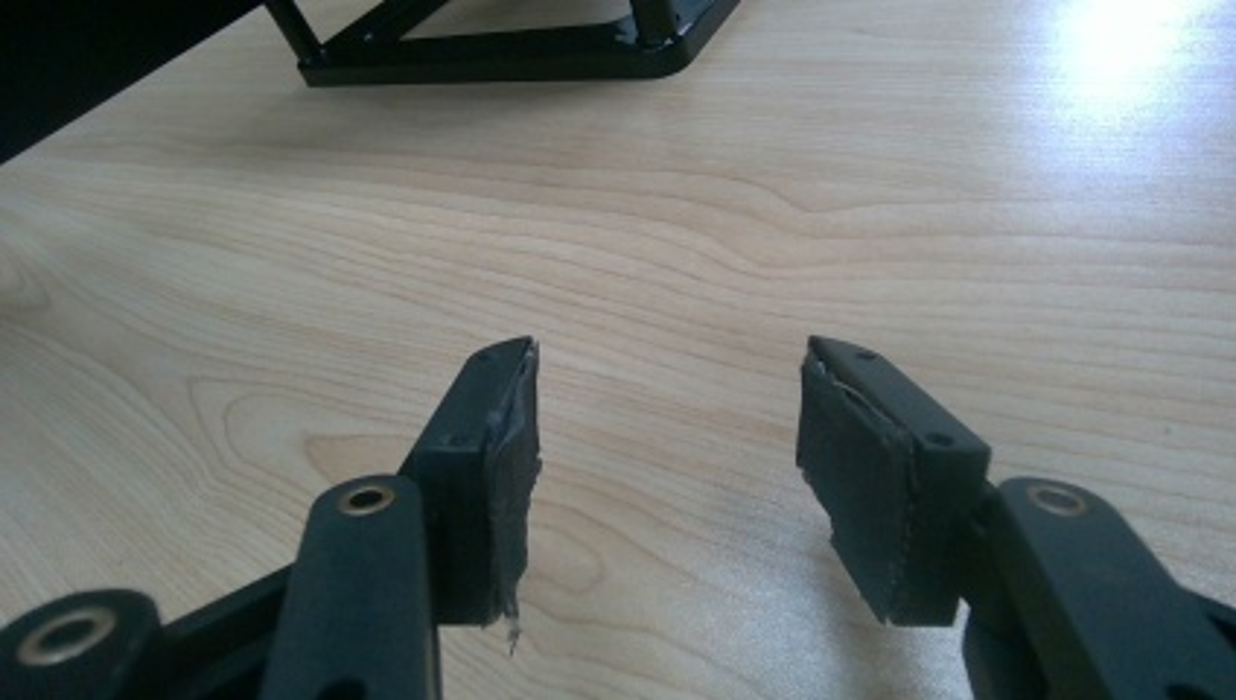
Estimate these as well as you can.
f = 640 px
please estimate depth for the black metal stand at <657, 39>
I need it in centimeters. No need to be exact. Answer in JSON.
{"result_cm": 26}
